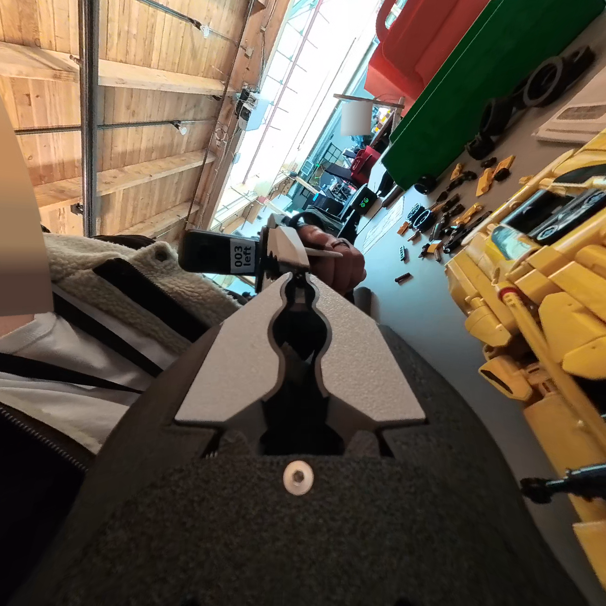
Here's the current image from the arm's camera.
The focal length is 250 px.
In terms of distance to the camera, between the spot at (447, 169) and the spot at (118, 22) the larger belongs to the spot at (118, 22).
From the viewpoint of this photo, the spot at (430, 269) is 29.9cm away.
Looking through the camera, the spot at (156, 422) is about 6.3cm away.
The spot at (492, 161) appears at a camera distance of 30.5cm.
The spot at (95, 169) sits 269.6cm from the camera.
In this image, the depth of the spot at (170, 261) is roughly 29.5cm.
